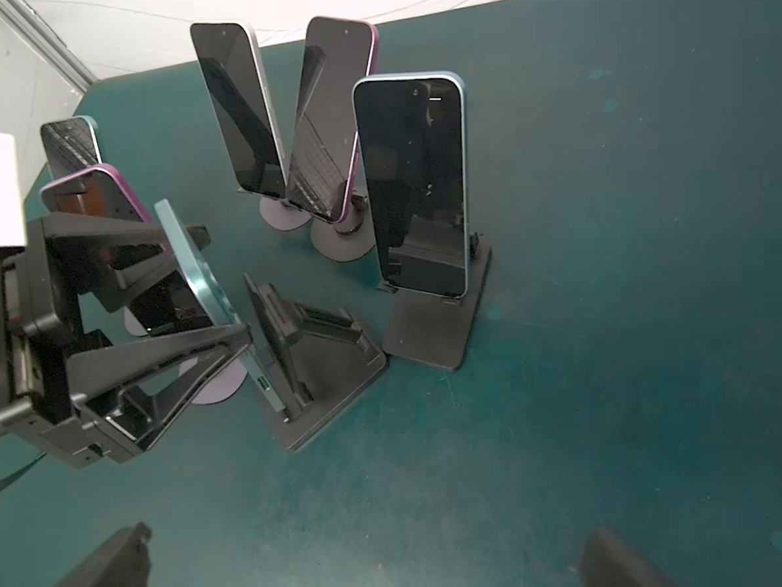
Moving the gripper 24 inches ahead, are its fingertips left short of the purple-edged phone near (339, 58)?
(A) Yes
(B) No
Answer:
B
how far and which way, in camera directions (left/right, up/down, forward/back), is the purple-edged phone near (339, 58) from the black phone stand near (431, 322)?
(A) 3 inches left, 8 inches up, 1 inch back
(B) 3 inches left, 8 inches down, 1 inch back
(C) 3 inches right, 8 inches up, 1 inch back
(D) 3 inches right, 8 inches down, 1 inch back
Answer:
A
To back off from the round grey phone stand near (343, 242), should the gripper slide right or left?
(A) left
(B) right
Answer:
B
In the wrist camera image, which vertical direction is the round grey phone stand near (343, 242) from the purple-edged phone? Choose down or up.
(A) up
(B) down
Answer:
B
